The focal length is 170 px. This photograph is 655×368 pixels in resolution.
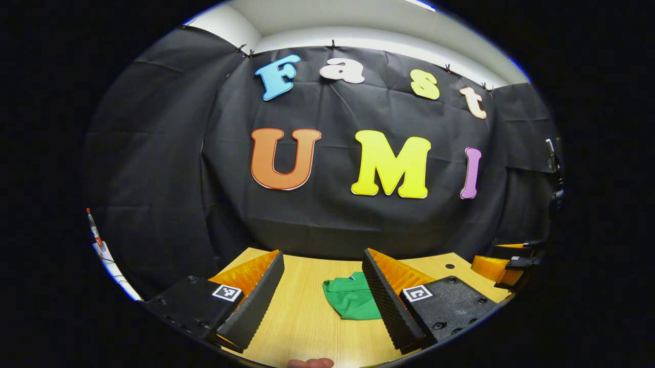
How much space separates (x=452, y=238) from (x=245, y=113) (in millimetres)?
1278

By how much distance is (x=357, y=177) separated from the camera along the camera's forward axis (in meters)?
0.645

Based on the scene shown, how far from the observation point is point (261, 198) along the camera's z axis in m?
0.670

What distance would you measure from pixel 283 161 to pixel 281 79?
52.6cm

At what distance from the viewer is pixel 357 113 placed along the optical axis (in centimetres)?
64.2

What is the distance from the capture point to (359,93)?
640 millimetres

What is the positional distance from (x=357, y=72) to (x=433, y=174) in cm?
68.2

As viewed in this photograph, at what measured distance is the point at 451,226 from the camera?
613 millimetres

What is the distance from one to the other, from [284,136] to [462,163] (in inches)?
33.78

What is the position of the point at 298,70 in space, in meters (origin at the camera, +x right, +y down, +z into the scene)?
(-0.154, -0.729, 0.661)

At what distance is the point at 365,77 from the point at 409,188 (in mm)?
663

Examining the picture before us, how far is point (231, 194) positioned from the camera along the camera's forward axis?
0.654 m

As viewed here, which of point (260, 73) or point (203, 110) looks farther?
point (260, 73)

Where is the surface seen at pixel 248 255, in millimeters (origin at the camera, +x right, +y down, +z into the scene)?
(-348, 341, 616)

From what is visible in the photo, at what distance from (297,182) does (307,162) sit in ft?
0.344

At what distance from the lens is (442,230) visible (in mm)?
617

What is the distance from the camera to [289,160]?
670 mm

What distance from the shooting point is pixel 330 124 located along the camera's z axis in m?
0.662

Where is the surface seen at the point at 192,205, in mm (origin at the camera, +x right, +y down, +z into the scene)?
(-619, 90, 568)
